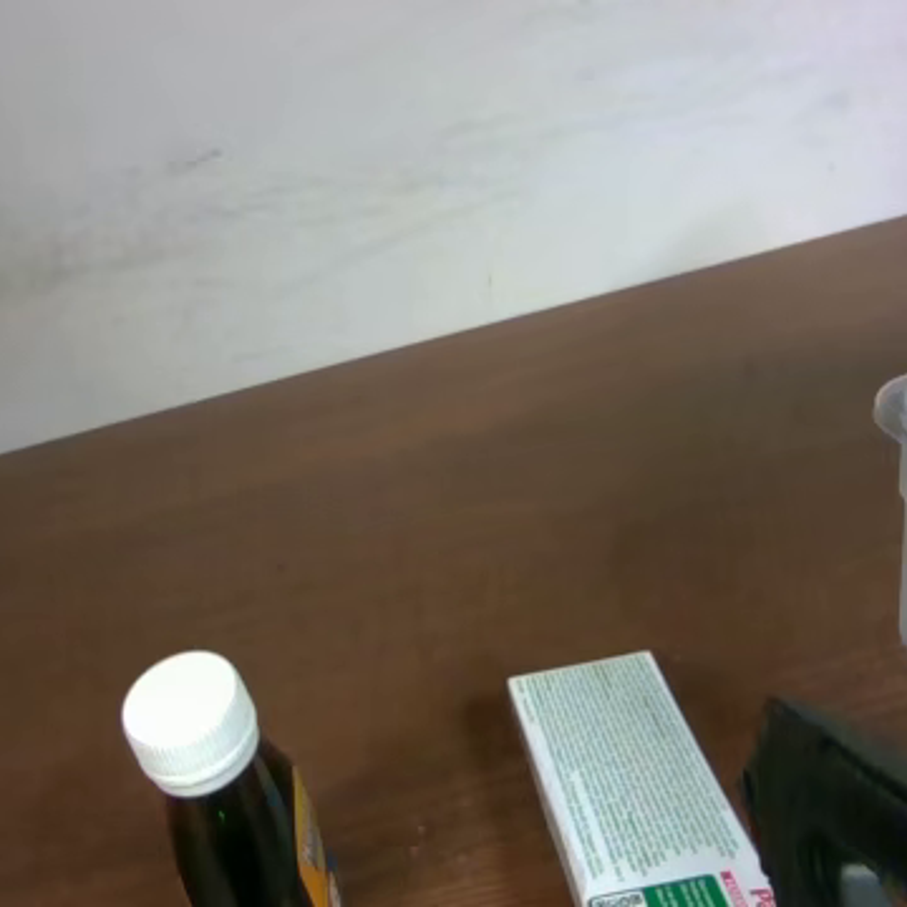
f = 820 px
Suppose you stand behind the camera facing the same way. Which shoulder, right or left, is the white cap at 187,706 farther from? right
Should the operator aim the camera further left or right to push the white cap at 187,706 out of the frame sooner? right
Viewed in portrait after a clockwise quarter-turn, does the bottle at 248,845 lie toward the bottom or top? top
